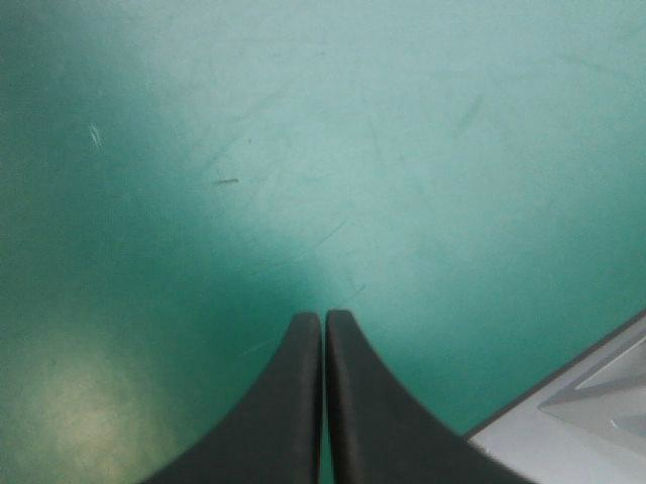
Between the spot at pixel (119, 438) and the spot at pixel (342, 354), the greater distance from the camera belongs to the spot at pixel (119, 438).
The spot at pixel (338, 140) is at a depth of 8 inches.
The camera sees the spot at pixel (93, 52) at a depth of 8 inches.
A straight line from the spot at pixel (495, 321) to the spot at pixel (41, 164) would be 7 inches long.
